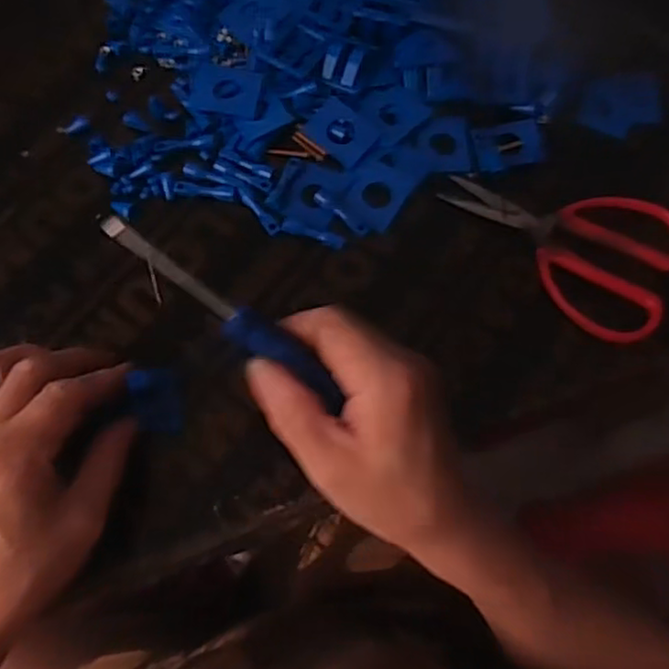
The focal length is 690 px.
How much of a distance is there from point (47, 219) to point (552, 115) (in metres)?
0.320

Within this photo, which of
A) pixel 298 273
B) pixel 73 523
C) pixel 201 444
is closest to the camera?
pixel 73 523

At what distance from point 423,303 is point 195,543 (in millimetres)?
182

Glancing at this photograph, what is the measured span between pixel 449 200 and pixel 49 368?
0.812 feet

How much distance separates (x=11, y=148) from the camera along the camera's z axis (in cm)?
42.7

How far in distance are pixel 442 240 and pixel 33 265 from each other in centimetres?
23.9

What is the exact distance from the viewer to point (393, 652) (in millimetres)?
373

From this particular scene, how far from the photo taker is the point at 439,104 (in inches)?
17.47

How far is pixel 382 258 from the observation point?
1.329ft

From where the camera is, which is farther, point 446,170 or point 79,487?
point 446,170

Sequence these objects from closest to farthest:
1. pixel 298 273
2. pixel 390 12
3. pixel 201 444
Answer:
pixel 201 444 < pixel 298 273 < pixel 390 12

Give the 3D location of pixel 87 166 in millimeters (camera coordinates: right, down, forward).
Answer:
(-152, -103, 422)

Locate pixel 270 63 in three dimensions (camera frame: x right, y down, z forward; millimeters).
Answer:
(-41, -172, 436)

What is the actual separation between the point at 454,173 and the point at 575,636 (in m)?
0.268

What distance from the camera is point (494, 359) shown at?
388 mm

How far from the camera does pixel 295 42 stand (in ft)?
1.437

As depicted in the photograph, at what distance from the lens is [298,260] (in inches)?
15.86

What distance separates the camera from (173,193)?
0.413 meters

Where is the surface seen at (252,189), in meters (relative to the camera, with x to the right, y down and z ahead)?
(-0.050, -0.088, 0.413)

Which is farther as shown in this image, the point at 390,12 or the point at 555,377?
the point at 390,12

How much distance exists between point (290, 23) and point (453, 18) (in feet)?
0.344

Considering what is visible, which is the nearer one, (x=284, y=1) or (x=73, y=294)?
(x=73, y=294)

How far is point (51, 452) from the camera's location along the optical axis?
11.74 inches
